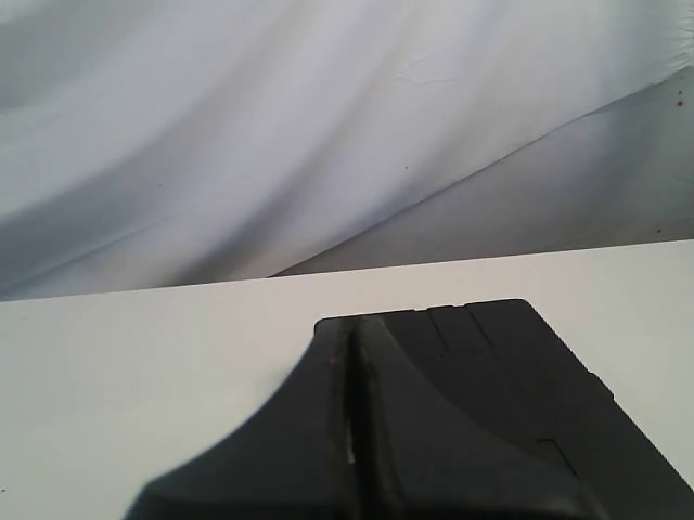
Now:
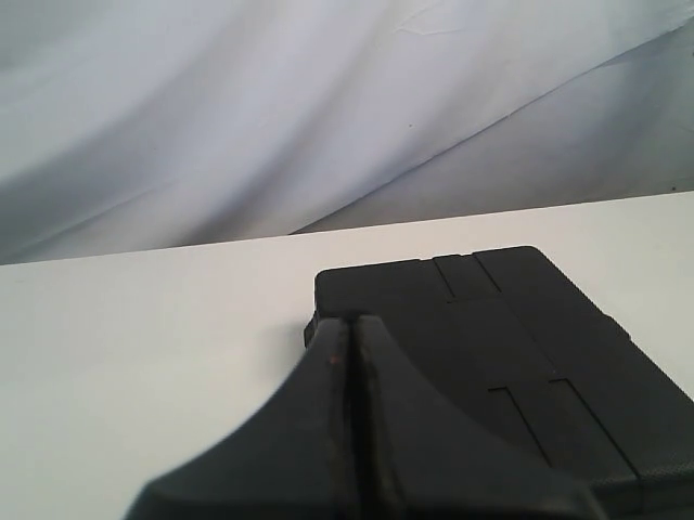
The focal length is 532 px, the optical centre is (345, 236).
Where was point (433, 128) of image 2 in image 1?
[427, 170]
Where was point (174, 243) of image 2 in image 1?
[172, 280]
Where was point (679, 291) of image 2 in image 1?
[663, 345]
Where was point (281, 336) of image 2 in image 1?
[277, 383]
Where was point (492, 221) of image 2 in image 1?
[484, 267]
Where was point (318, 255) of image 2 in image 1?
[315, 299]
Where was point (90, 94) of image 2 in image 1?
[95, 133]
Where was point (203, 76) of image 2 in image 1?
[205, 118]
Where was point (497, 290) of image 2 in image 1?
[488, 345]
